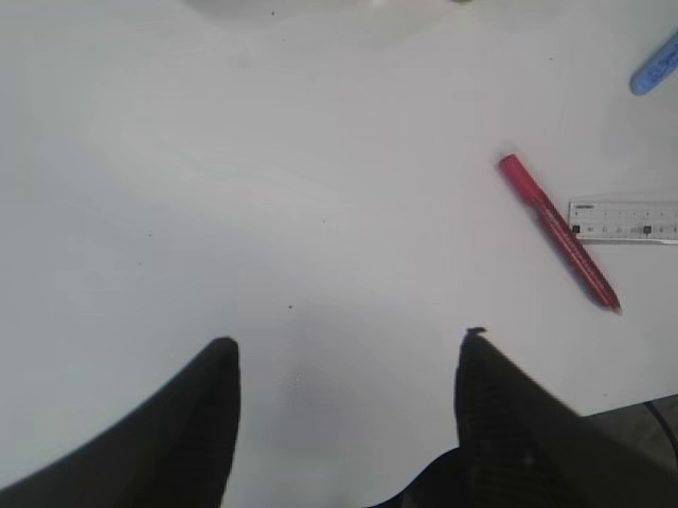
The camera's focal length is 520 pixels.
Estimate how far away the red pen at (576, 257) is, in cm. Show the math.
Real size ≈ 13.3 cm
Opposite edges: (505, 157), (616, 313)
Size in the image = √((616 − 505)² + (313 − 157)²) = 191 px
Distance = focal length × real size / size in the image = 520 × 13.3 / 191 = 36.2 cm
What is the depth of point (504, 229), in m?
0.35
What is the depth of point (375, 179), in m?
0.33
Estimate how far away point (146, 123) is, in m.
0.31
